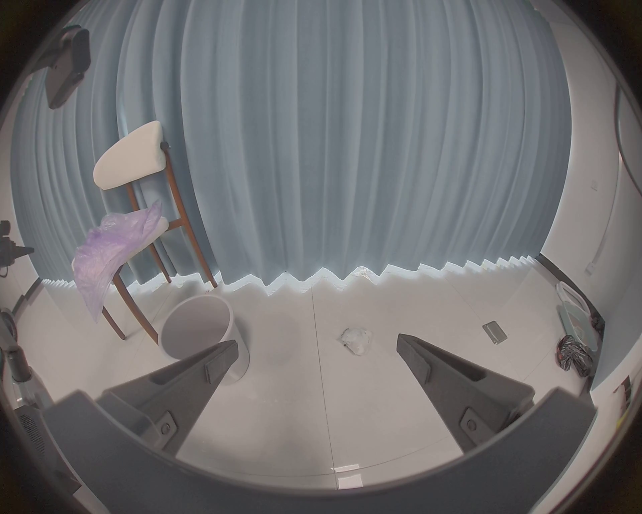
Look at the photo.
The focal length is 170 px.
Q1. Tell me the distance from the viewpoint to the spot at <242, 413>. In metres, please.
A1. 0.384 metres.

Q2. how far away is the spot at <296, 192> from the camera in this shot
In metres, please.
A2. 0.590 metres.

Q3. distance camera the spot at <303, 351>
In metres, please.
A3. 0.571 metres.

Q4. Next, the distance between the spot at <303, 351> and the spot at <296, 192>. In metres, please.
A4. 0.560 metres.

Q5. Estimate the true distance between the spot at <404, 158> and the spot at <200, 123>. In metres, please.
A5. 0.750 metres.

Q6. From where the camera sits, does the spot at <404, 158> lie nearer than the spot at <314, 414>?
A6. No.

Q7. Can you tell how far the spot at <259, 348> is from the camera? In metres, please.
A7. 0.574 metres.

